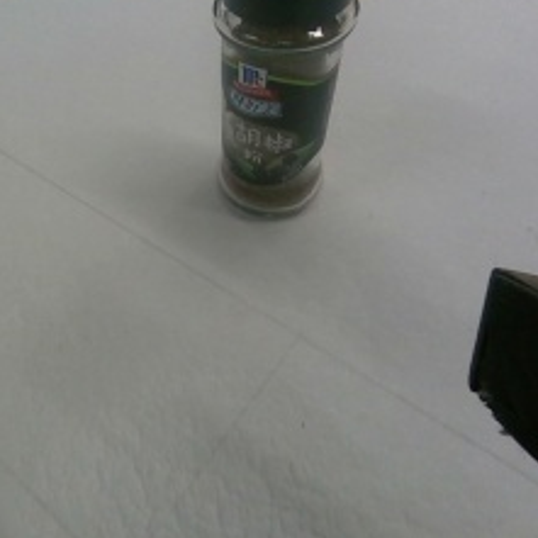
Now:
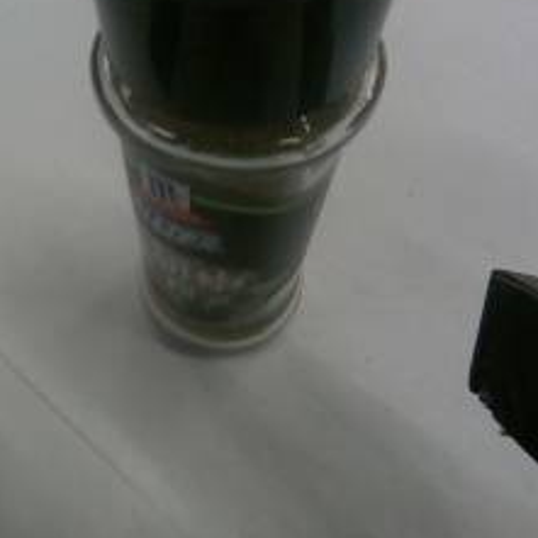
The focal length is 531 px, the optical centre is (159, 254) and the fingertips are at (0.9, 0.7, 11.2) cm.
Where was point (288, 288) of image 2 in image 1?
[316, 163]
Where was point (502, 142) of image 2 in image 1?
[449, 92]
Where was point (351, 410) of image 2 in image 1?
[361, 243]
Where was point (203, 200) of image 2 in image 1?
[273, 77]
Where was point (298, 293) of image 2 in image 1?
[321, 177]
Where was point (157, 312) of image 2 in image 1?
[230, 193]
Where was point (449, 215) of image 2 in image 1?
[416, 134]
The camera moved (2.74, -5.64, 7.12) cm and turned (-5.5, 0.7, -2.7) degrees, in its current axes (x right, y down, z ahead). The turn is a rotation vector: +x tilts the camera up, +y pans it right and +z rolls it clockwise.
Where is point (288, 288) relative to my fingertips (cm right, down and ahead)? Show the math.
Same point in image 1: (316, 163)
Lens distortion: small
Without the rotation = (316, 163) rotated by (5.5, -0.7, 2.7) degrees = (318, 117)
Parallax in y = 117 - 288 = -171 px
Pixels from centre = 117 - 254 = -137 px
Depth = (focal length * move down - pixels from centre * move ahead) / parallax = (531 * (-5.64) - (-137) * 7.12) / (-171) = (-2994.84 - (-975.44)) / (-171) = -2019.4 / (-171) = 11.8 cm
Right of the camera = (x - centre x) * depth / focal length = (288 - 159) * 11.8 / 531 = 2.9 cm
Down from the camera = (y - centre y) * depth / focal length = (288 - 254) * 11.8 / 531 = 0.8 cm
Offset = (right, down, depth) - fingertips = (2.9, 0.8, 11.8) - (0.9, 0.7, 11.2) = (2.0, 0.1, 0.6) cm
If I closed now, would that point be between the fingertips? yes
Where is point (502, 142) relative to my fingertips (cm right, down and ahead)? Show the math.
Same point in image 1: (449, 92)
Lens distortion: small
Without the rotation = (449, 92) rotated by (5.5, -0.7, 2.7) degrees = (459, 50)
Parallax in y = 50 - 142 = -92 px
Pixels from centre = 50 - 254 = -204 px
Depth = (focal length * move down - pixels from centre * move ahead) / parallax = (531 * (-5.64) - (-204) * 7.12) / (-92) = (-2994.84 - (-1452.48)) / (-92) = -1542.36 / (-92) = 16.8 cm
Right of the camera = (x - centre x) * depth / focal length = (502 - 159) * 16.8 / 531 = 10.9 cm
Down from the camera = (y - centre y) * depth / focal length = (142 - 254) * 16.8 / 531 = -3.5 cm
Offset = (right, down, depth) - fingertips = (10.9, -3.5, 16.8) - (0.9, 0.7, 11.2) = (10.0, -4.2, 5.6) cm
If I closed now, would that point be between the fingertips? no
